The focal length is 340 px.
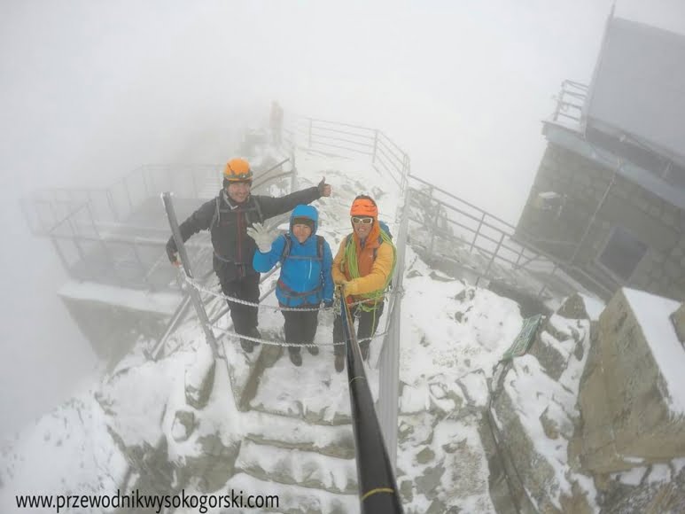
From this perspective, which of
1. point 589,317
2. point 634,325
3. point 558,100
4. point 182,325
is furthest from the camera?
point 558,100

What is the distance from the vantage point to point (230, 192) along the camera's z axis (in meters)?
3.64

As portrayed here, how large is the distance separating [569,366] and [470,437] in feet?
4.68

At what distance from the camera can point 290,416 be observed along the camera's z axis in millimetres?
4152

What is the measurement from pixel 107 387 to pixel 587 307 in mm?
6787

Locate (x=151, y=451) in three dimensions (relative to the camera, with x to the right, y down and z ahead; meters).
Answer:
(-2.65, 2.70, 4.75)

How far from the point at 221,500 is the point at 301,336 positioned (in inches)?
98.1

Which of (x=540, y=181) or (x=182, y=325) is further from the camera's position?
(x=540, y=181)

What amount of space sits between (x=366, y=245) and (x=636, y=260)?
8662 mm

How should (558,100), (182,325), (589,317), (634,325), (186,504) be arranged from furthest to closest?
(558,100), (182,325), (186,504), (589,317), (634,325)

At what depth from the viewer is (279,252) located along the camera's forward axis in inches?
135

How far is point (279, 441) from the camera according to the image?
13.6 feet

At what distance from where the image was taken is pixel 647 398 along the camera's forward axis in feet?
8.36

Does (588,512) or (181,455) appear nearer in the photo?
(588,512)

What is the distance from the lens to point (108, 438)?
541 cm

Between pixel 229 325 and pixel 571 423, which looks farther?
pixel 229 325

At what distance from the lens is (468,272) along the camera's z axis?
859 cm

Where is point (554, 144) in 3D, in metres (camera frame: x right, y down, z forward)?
(5.87, -3.13, 9.49)

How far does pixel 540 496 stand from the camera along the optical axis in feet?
11.2

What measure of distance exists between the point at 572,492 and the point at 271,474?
3.25 meters

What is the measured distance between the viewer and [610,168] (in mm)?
8398

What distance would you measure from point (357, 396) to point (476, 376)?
10.9ft

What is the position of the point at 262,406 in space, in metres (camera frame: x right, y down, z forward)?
(-0.97, 1.81, 4.15)
